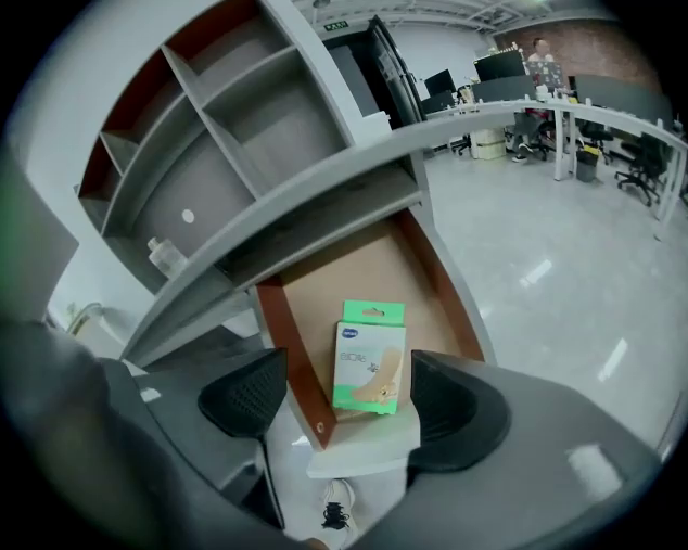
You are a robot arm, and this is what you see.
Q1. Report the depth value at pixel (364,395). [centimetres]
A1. 15.5 cm

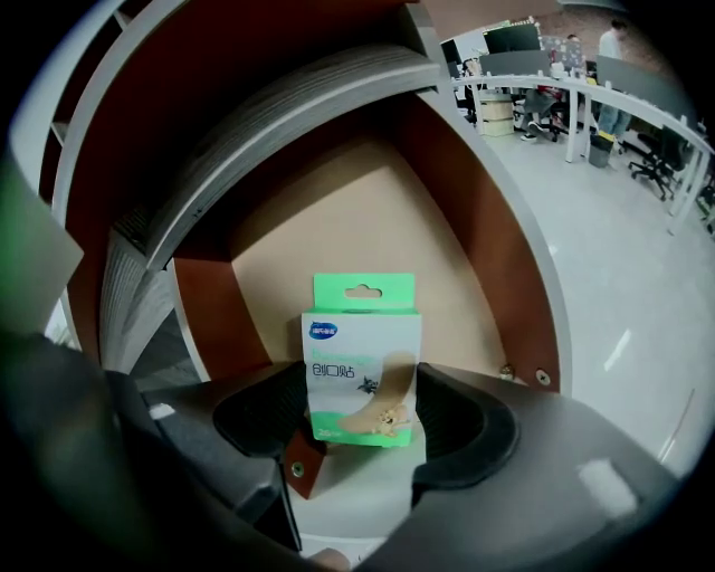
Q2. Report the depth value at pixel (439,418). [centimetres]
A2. 5.9 cm

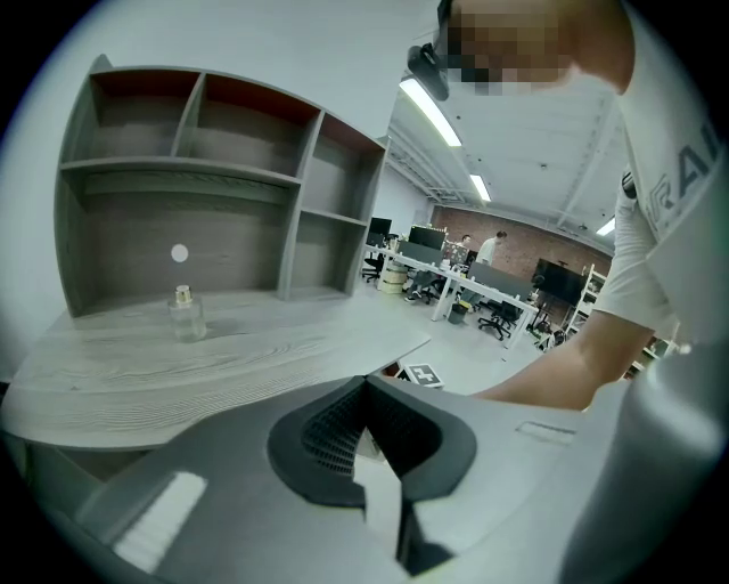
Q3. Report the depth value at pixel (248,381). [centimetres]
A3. 22.1 cm

